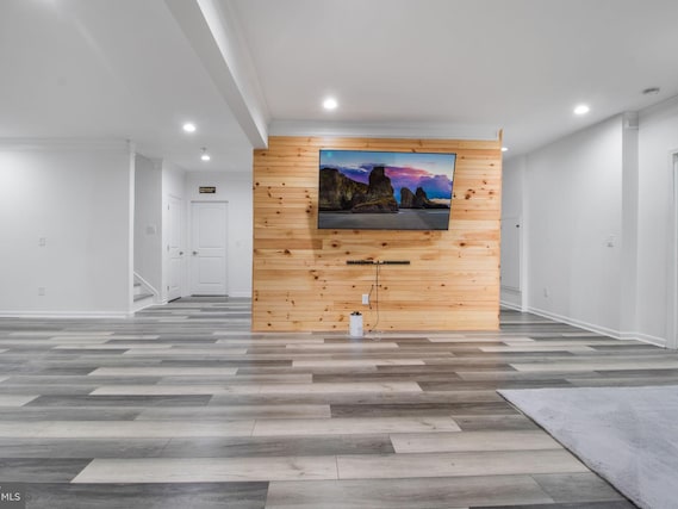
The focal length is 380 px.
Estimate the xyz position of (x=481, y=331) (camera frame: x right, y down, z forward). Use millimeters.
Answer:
(1854, 1008, 4971)

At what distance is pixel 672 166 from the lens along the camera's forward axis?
4242mm

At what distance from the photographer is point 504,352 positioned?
159 inches

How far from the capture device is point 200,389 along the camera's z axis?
9.44 feet

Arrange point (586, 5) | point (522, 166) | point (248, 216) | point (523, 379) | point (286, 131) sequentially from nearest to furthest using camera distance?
point (586, 5) → point (523, 379) → point (286, 131) → point (522, 166) → point (248, 216)

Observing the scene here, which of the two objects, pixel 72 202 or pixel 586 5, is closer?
pixel 586 5

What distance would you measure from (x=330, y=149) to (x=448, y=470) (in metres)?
3.76

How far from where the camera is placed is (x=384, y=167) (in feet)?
15.4

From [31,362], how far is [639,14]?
5.71 meters

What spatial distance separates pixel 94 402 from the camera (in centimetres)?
260

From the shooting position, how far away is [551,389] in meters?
2.99

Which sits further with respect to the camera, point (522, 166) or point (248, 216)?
point (248, 216)

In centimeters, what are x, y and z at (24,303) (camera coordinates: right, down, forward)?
(-484, 75, 558)

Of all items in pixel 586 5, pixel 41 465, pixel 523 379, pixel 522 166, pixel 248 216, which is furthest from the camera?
pixel 248 216

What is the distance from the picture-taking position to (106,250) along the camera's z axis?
18.5 feet

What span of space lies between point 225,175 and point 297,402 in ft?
21.4

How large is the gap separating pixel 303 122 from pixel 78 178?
369 centimetres

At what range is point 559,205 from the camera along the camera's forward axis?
575 centimetres

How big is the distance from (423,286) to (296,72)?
3.03 m

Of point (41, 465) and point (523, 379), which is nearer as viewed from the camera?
point (41, 465)

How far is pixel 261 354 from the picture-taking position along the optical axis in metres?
3.82

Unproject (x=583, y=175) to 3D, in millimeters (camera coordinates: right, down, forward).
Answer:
(3316, -1072, 5254)

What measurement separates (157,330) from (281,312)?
5.38ft
